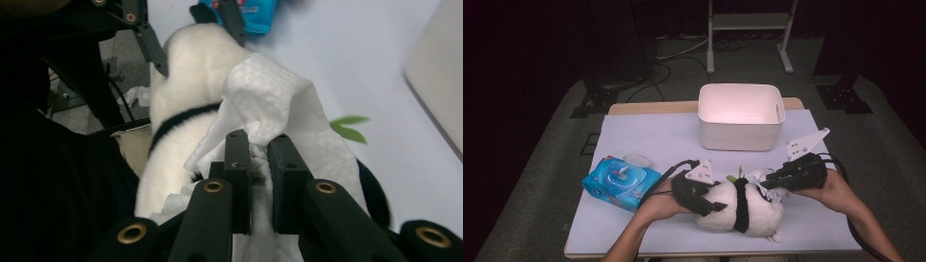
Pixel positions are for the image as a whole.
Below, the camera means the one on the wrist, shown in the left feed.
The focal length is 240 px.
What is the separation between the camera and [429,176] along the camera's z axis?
22.9 centimetres

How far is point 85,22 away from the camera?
15.01 inches

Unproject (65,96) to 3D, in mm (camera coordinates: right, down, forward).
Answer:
(-924, -191, 1308)

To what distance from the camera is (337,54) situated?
330 millimetres

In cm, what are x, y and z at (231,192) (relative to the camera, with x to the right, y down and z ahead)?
(0.0, 1.7, 6.7)

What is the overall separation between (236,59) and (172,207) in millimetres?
143

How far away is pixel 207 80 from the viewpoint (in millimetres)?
200

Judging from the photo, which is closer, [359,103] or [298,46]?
[359,103]

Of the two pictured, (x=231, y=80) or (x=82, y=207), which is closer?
(x=231, y=80)

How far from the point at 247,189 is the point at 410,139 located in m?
0.255

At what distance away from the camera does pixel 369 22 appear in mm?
354

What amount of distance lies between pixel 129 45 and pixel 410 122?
1.613 m

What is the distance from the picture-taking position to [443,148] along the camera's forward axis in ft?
0.790

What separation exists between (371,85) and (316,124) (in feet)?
0.755

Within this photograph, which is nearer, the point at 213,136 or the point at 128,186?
the point at 213,136

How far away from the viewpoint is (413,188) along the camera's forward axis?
22.5 cm

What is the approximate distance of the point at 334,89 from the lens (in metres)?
0.299
